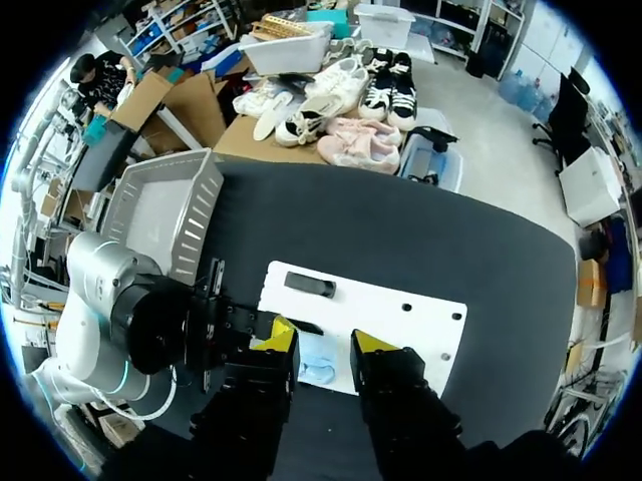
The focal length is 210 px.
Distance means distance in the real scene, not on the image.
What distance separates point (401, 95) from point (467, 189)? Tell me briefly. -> My estimate is 81.5 centimeters.
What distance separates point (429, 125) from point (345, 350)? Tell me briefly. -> My estimate is 150.7 centimeters.
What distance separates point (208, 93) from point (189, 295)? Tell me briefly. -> My estimate is 139.1 centimeters.
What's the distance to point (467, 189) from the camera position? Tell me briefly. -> Approximately 105.8 centimeters.
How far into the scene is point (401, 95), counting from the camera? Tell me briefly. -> About 55.2 centimeters from the camera.
